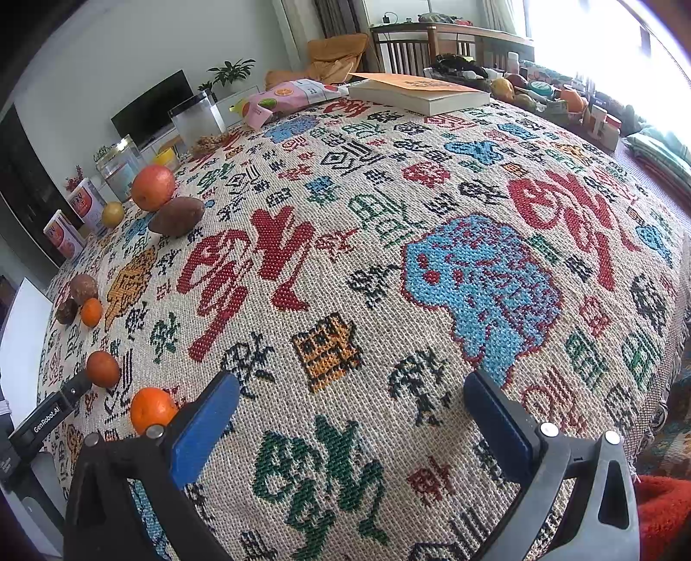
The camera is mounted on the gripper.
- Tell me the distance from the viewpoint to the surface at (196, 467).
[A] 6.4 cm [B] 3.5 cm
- A
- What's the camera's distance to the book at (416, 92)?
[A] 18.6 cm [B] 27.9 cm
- B
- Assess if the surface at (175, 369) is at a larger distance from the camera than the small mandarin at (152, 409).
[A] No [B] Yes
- B
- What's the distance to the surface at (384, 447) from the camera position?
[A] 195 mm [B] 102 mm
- B
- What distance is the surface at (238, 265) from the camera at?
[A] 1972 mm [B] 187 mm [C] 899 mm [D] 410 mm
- B
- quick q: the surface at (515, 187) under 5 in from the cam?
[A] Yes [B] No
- B
